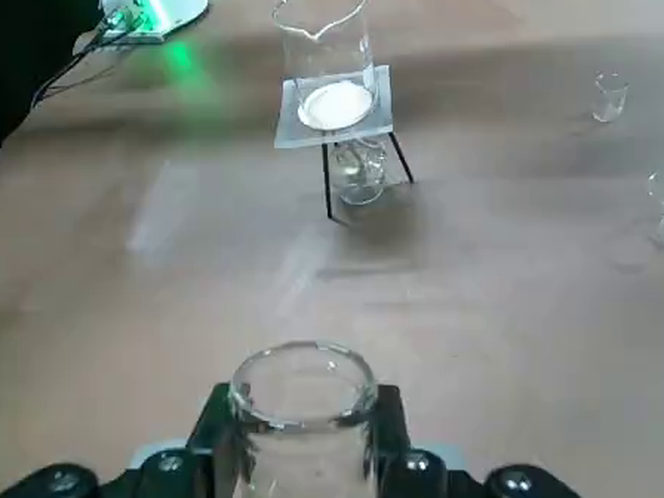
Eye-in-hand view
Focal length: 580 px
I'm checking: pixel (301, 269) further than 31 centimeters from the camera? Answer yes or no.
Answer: yes
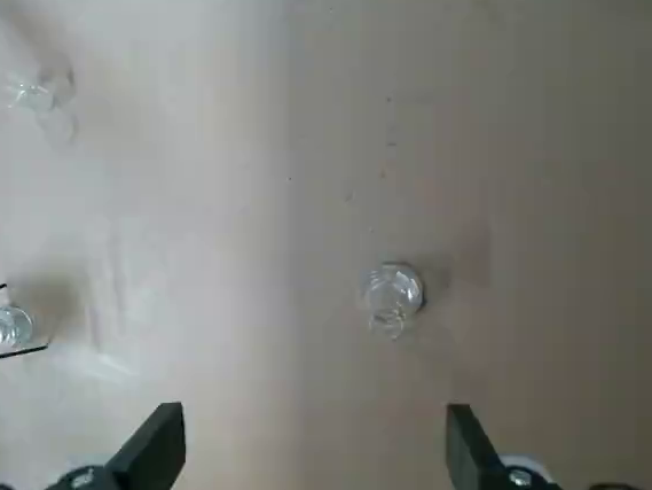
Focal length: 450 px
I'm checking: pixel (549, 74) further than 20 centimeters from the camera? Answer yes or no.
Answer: yes
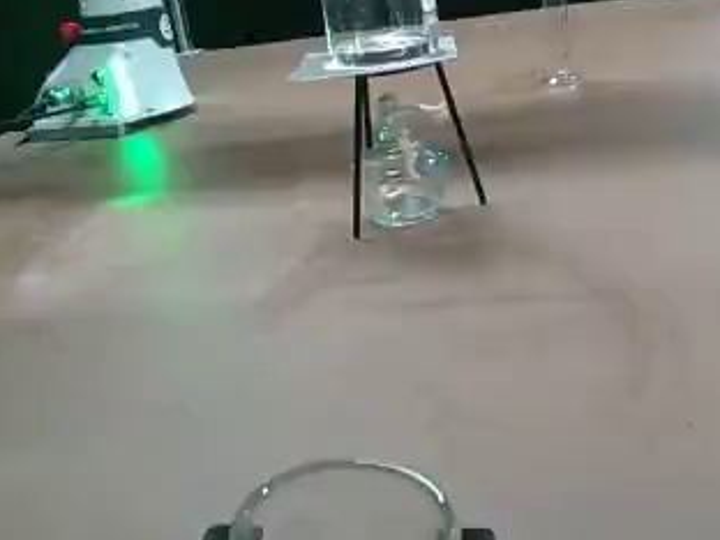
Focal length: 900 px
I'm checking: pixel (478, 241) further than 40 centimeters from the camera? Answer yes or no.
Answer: yes
